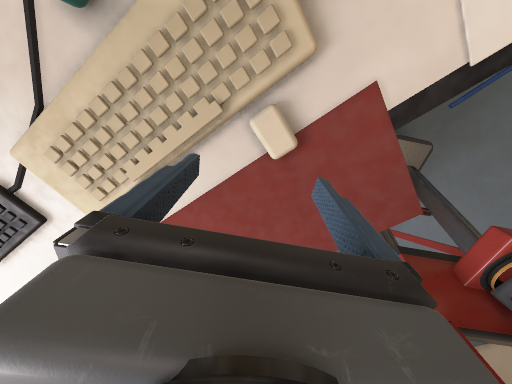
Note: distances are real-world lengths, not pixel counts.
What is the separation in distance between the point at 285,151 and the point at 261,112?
9.8 cm

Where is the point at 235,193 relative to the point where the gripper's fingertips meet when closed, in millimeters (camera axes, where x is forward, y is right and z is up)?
(290, -57, -22)

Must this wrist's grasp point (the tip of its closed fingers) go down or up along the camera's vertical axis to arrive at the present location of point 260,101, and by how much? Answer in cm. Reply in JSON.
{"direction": "up", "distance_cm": 17.7}

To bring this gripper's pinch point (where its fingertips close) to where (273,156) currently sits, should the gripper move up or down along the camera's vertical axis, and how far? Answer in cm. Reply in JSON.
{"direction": "up", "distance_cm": 6.4}

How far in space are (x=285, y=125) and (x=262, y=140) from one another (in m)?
0.06

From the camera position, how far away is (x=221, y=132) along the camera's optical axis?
43.3cm

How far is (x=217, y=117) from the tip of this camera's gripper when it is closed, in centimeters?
24.5

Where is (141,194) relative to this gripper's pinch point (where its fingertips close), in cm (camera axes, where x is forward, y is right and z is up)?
(-9.6, -7.0, -1.9)

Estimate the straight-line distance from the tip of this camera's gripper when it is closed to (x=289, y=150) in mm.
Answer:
240

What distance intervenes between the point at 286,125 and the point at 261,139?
61 mm

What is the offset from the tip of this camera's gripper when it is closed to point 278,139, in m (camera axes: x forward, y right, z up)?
(0.202, 0.047, 0.097)

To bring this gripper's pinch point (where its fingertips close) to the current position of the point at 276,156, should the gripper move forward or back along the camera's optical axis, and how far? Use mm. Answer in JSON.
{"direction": "forward", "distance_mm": 220}

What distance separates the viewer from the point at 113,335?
0.04 meters

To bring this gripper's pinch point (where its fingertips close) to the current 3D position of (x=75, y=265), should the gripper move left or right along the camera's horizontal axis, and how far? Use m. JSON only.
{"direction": "left", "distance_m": 0.054}

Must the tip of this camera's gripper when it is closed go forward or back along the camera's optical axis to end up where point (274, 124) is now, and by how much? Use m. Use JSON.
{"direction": "forward", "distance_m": 0.188}

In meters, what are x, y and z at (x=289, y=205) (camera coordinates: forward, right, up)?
(0.510, 0.091, -0.037)

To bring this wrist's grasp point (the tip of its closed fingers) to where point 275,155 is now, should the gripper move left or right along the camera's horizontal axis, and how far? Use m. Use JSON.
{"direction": "right", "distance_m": 0.042}

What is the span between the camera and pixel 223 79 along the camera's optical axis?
0.36 m

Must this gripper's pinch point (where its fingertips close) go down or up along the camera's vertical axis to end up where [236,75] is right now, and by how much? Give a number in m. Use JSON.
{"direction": "up", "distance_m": 0.201}

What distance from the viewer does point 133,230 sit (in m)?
0.07
